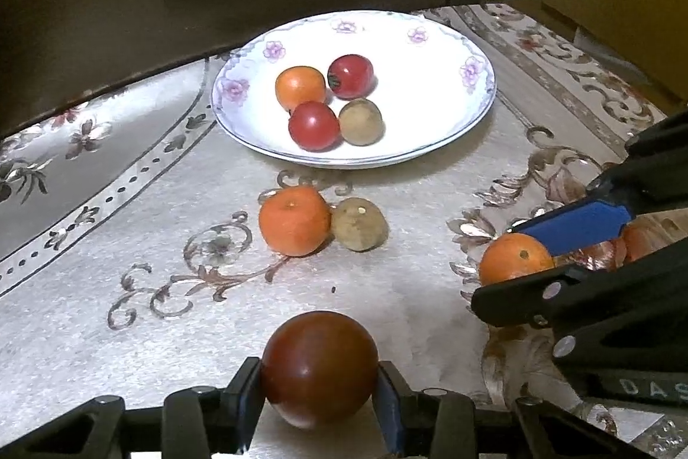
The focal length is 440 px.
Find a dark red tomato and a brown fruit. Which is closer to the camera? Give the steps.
Dark red tomato: at (319, 366), depth: about 13.2 cm
Brown fruit: at (358, 224), depth: about 20.3 cm
Comparison: 13.2 < 20.3
Closer to the camera: dark red tomato
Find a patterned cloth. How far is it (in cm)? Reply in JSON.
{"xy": [79, 305], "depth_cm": 21.5}
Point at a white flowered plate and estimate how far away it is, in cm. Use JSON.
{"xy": [433, 51], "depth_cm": 28.5}
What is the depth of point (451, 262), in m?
0.209
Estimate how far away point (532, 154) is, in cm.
24.4
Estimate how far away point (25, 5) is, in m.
0.238
